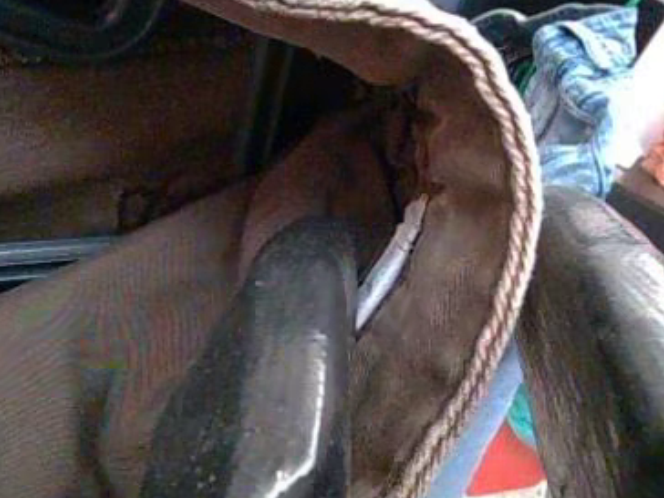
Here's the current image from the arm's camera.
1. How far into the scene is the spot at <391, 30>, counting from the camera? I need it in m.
0.075 metres
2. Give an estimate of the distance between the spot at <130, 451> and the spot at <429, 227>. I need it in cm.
5.4 centimetres
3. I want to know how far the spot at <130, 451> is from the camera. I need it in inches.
4.1 inches
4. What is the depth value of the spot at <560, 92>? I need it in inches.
21.1 inches
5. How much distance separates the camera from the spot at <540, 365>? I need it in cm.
7.8 centimetres
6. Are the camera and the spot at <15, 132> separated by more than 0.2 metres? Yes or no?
no
